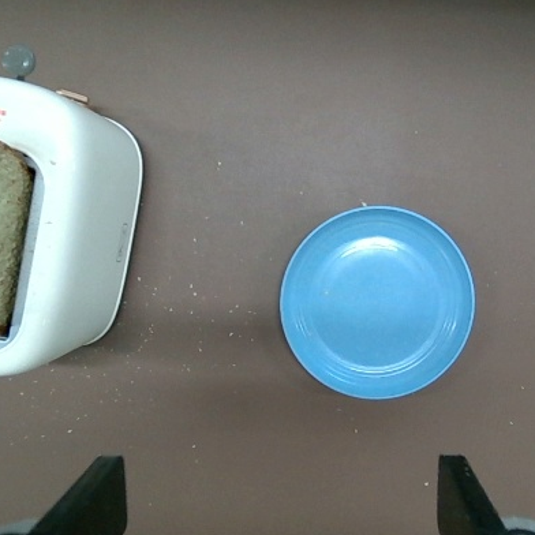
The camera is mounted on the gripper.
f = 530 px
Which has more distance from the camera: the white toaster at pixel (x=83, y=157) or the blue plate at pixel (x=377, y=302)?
The blue plate.

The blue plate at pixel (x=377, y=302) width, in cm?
19.7 cm.

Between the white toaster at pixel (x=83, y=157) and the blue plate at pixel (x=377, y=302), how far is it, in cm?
31.0 cm.

